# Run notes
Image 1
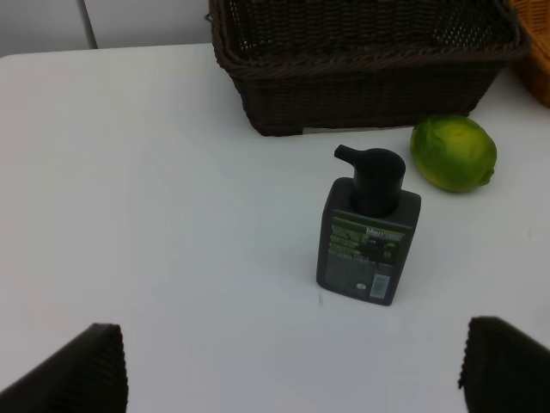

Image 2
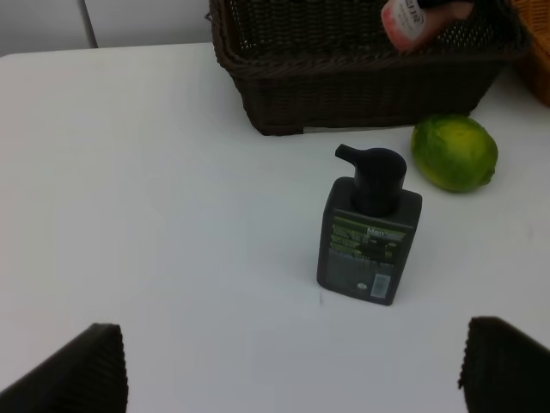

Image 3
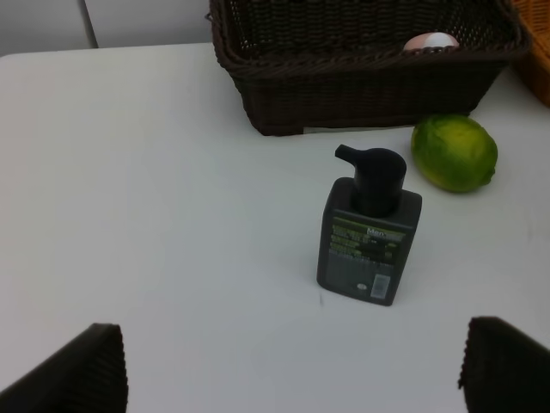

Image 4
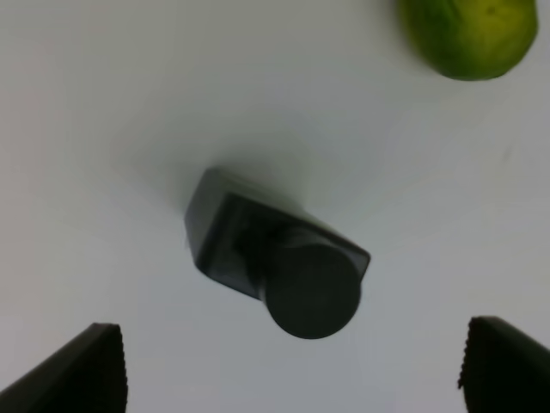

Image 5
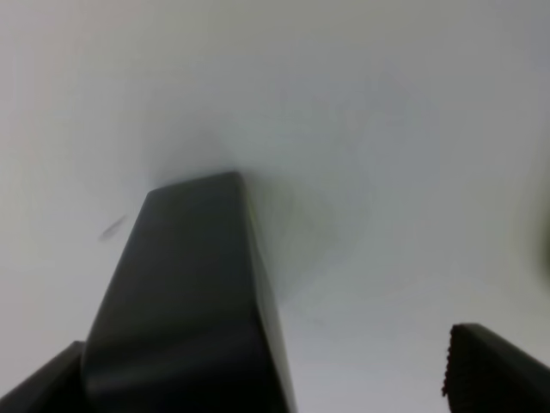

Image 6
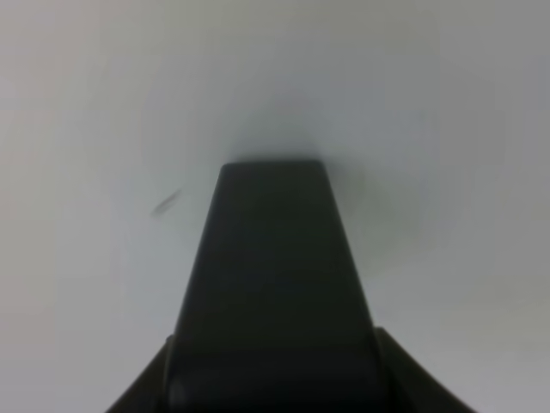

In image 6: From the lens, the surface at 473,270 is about 178 millimetres away.
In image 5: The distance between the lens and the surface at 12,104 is 158 millimetres.
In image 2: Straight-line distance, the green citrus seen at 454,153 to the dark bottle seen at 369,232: 155 millimetres.
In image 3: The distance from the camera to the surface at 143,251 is 444 millimetres.
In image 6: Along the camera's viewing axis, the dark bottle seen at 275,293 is 87 millimetres out.
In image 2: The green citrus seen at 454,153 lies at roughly 461 millimetres from the camera.
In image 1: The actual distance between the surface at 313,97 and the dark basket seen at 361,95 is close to 48 millimetres.
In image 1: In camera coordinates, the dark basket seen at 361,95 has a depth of 501 millimetres.
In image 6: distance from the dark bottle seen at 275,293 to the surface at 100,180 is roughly 94 millimetres
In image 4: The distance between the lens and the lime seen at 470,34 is 245 millimetres.
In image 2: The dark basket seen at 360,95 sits 501 millimetres from the camera.
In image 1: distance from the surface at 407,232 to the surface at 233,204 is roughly 187 millimetres
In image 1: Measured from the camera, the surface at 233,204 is 481 millimetres away.
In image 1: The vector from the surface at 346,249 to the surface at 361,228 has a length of 27 millimetres.
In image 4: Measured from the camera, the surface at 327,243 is 161 millimetres away.
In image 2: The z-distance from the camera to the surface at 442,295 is 420 millimetres.
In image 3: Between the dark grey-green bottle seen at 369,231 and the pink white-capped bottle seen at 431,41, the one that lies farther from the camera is the pink white-capped bottle.
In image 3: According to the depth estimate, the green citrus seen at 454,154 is 461 millimetres from the camera.
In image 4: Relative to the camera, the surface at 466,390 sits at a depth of 123 millimetres.
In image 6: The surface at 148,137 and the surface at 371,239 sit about 78 millimetres from each other.
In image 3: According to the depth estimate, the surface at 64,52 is 625 millimetres from the camera.
